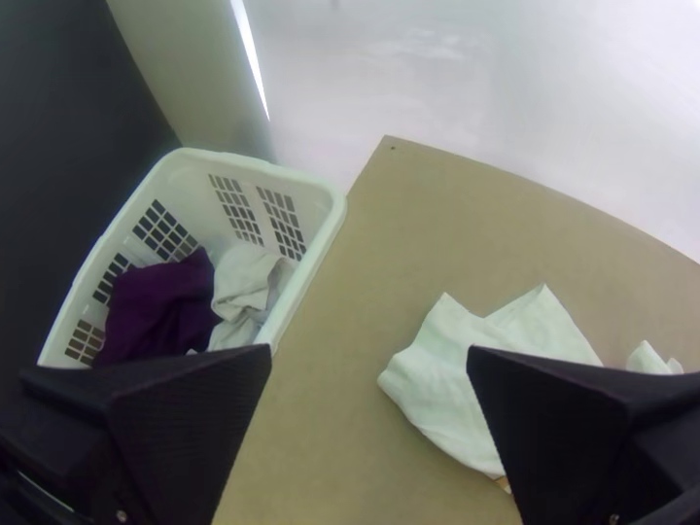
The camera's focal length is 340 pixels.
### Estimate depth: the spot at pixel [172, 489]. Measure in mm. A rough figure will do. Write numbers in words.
Fifty-two millimetres

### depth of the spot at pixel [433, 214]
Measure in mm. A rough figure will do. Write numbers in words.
Four hundred thirty-one millimetres

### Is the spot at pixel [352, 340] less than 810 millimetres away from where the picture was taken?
Yes

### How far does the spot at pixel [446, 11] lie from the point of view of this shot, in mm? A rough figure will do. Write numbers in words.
Three hundred eighty-three millimetres

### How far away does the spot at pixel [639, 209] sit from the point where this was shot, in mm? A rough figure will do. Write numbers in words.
Four hundred fifty-four millimetres

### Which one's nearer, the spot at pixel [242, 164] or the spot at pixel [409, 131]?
The spot at pixel [242, 164]

